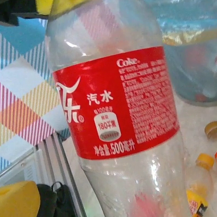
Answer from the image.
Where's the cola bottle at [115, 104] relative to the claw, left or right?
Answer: Hmm, left.
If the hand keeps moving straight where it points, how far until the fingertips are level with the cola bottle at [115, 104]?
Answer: 1.4 centimeters from the fingertips.
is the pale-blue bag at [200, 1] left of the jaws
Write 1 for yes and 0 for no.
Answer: 0
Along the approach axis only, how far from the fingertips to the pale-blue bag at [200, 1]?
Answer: It's 26.9 centimeters.
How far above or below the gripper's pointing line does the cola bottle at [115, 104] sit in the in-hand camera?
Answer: Looks like 3.5 centimeters up.
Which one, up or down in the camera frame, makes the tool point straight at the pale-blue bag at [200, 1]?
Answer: Move the hand up.
